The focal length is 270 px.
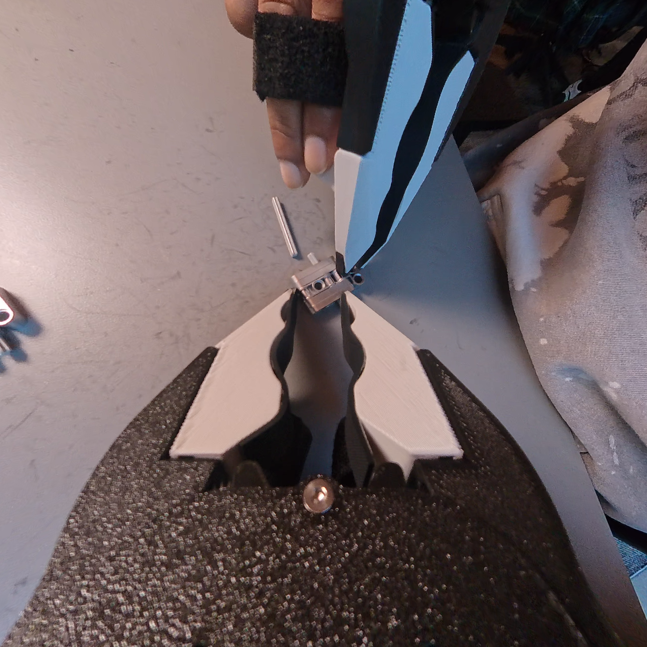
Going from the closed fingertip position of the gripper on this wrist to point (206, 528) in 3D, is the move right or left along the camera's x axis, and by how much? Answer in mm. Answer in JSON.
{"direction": "left", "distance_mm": 20}

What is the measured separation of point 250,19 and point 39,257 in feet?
0.452

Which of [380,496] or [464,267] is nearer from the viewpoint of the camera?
[380,496]

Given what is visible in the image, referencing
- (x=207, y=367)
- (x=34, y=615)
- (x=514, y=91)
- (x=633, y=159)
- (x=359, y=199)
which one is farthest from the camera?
(x=514, y=91)

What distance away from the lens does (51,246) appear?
0.429 ft

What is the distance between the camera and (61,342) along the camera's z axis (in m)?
0.122

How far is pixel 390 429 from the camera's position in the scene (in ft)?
0.225

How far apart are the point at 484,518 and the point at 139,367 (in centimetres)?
14.0

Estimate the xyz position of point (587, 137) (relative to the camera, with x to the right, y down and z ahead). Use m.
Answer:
(0.201, -0.141, 0.207)

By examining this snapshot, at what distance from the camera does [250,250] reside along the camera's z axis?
156 millimetres

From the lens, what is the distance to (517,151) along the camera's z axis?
0.740 feet

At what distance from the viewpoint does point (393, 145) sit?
0.350 ft

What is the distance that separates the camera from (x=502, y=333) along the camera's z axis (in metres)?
0.185

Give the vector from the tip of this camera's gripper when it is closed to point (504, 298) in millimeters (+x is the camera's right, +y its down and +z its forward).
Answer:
(129, -4, 41)

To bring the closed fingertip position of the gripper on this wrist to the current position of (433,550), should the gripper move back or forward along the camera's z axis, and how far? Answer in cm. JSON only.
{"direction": "back", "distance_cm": 10.7}

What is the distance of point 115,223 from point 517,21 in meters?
1.884

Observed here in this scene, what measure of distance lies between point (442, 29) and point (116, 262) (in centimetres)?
17.5

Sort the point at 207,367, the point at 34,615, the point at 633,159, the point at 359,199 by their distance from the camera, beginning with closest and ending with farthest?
the point at 34,615 → the point at 207,367 → the point at 359,199 → the point at 633,159

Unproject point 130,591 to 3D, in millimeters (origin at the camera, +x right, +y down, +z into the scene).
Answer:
(-29, 40, 41)

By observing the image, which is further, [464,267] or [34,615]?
[464,267]

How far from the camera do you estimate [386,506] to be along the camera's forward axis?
0.166 ft

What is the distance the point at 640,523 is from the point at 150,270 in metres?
0.343

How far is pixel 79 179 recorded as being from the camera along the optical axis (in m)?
0.142

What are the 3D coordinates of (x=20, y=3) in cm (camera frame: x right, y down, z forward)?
(-17.9, -18.9, 16.0)

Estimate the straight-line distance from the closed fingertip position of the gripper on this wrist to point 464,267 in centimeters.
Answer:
11.1

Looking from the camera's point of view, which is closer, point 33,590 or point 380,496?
point 380,496

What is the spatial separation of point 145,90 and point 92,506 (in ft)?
0.722
